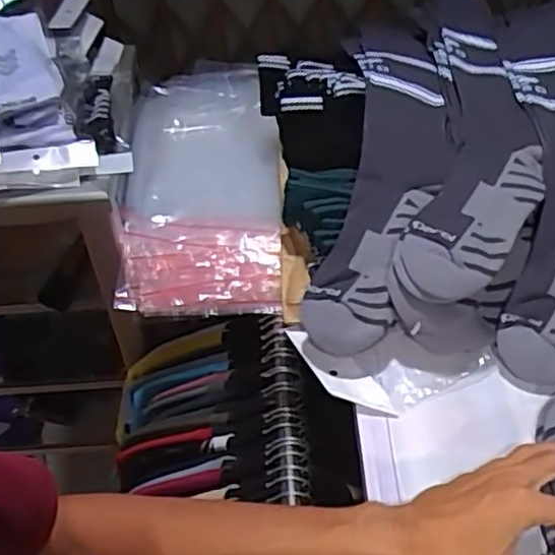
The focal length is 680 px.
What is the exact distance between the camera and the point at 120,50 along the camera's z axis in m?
1.04

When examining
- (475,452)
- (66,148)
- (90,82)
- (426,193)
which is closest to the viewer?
(475,452)

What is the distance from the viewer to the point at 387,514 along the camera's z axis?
0.50 meters

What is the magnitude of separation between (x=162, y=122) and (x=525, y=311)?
630mm

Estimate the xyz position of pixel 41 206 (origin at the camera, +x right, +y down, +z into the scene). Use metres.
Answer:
(-0.288, -0.086, 0.817)

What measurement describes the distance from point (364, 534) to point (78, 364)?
1.14 m

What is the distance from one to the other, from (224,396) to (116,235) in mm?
255

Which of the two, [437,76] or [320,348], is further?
[437,76]

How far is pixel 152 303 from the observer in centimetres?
85.3

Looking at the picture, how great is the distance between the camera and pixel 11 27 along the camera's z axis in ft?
2.72

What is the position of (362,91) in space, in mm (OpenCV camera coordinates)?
(84, -185, 680)

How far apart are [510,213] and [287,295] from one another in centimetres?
23.5

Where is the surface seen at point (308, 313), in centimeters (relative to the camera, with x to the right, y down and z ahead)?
(2.8, 3.3, 62.6)

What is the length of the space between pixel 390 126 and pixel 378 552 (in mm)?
388

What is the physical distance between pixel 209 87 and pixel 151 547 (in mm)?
768

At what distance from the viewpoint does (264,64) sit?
85.0cm

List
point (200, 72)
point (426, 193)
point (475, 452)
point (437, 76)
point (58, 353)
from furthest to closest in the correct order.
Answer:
point (58, 353) → point (200, 72) → point (437, 76) → point (426, 193) → point (475, 452)

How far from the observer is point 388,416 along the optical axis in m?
0.60

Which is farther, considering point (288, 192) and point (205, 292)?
point (205, 292)

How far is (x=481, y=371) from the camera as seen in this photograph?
618mm

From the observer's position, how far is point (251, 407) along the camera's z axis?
0.85 m

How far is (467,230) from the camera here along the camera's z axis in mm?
590

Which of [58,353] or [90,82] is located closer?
[90,82]
